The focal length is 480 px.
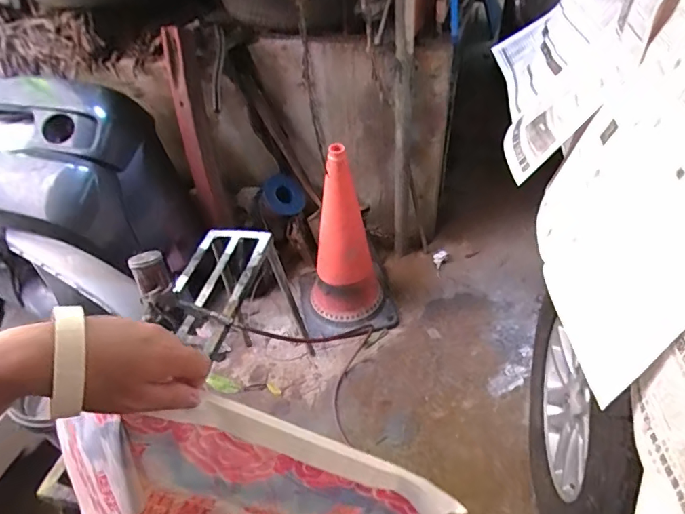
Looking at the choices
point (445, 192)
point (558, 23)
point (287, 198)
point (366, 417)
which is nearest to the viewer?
point (558, 23)

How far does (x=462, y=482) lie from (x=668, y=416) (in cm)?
101.2

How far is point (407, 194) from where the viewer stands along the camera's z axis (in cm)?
214.0

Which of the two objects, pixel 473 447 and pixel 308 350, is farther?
pixel 308 350

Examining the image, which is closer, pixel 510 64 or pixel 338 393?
pixel 510 64

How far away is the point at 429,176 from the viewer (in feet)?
6.858

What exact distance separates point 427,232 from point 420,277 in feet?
0.736

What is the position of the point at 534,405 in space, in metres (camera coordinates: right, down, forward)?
(0.602, 0.464, 1.503)

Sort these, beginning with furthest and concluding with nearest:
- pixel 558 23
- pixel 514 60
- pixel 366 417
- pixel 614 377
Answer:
pixel 366 417, pixel 514 60, pixel 558 23, pixel 614 377

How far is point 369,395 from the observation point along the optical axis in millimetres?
1739

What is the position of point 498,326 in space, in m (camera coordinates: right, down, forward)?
(0.628, 0.280, 1.936)

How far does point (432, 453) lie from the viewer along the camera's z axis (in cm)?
157.5

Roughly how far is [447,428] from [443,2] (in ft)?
4.976

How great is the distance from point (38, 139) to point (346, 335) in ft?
4.236

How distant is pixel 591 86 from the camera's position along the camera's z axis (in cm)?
104.4

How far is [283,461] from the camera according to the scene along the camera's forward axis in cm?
44.8

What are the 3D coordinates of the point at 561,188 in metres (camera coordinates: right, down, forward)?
(0.468, -0.146, 1.028)

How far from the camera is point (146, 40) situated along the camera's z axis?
2060mm

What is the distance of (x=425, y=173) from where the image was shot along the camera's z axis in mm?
2081

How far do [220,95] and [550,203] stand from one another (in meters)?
1.322

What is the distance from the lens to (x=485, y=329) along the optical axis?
193.9 centimetres

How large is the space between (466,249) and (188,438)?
2.053 metres

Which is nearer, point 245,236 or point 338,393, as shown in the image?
point 245,236
